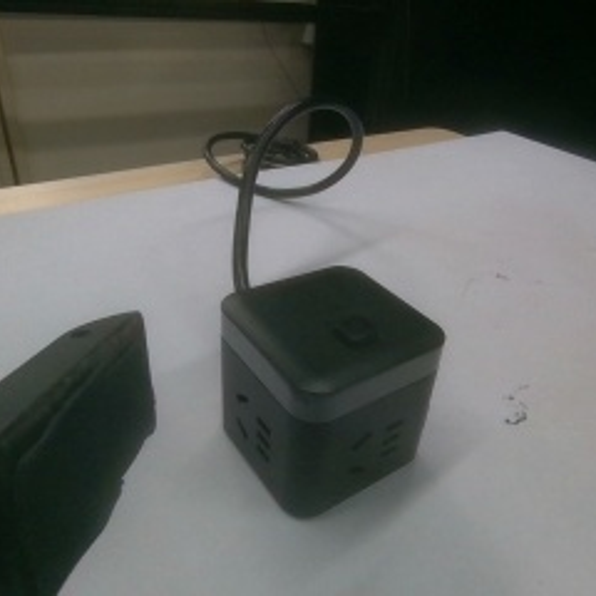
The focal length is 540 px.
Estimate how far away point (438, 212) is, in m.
0.419
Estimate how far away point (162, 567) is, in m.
0.161
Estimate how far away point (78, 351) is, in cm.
7.1
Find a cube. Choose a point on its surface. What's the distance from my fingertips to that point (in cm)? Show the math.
Where the fingertips would meet: at (391, 334), depth ≈ 11.4 cm
Cube: at (331, 383), depth ≈ 15.4 cm
Ahead = object depth - fingertip depth = 15.4 - 11.4 = 4.0 cm
Right of the fingertips ≈ -1.4 cm
Down from the fingertips ≈ 1.7 cm
Straight-line distance = sqrt(ahead^2 + right^2 + down^2) = sqrt(4.0^2 + (-1.4)^2 + 1.7^2) = 4.6 cm
